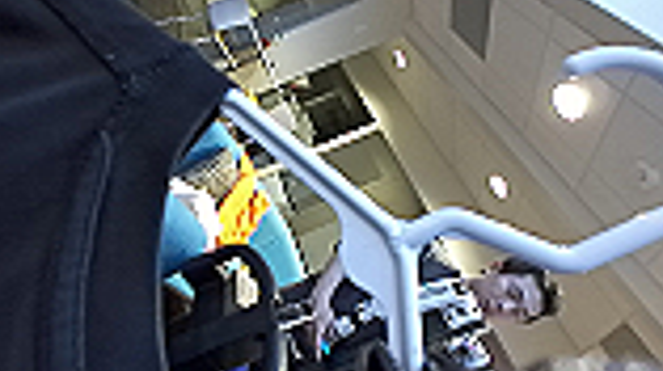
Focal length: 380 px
Q1. What's the straight distance from the surface at (462, 305) over to the person located at (517, 293) (centimetres)? Roughly is fine. Use a full sentence.
A1. The vector from the surface at (462, 305) to the person located at (517, 293) has a length of 25 centimeters.

Q2. Is it the case that the surface at (238, 52) lies farther from the camera than the person located at (517, 293)?
A2. Yes.

Q3. Report the depth value at the surface at (242, 352). Give it in centimetres. Roughly is fine. Use a full sentence.
A3. The surface at (242, 352) has a depth from the camera of 67 centimeters.

Q4. Report the point-to-point distance between the surface at (238, 52) and the surface at (196, 162). Give it in centimetres. Roughly is fine. Use a full sentence.
A4. The straight-line distance between the surface at (238, 52) and the surface at (196, 162) is 189 centimeters.

Q5. Camera distance of the surface at (196, 162) (centimetres)? Roughly is fine. Use a full sentence.
A5. The surface at (196, 162) appears at a camera distance of 162 centimeters.

Q6. I'm wondering how far the surface at (242, 352) is from the surface at (187, 246). Give it in centimetres. Roughly is fine. Use a full sentence.
A6. The distance of the surface at (187, 246) from the surface at (242, 352) is about 36 centimeters.

